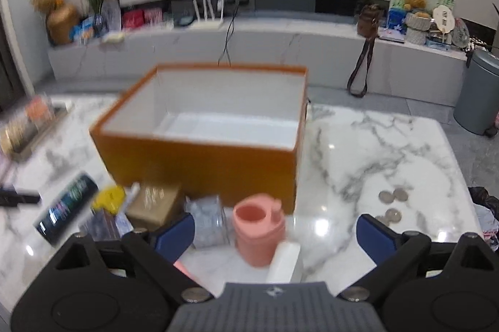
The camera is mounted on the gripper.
To photograph it on a seamless paper sweep, which of the pink bottle at (257, 217) or the grey bin at (489, 73) would need the shorter sheet?
=> The pink bottle.
Which would take more copies to span the length of a table: the pink bottle at (257, 217) or the grey bin at (489, 73)?
=> The pink bottle.
Someone directly behind the camera, looking where it looks, wants to face the grey bin at (489, 73). Should they turn left or right?
=> Right.
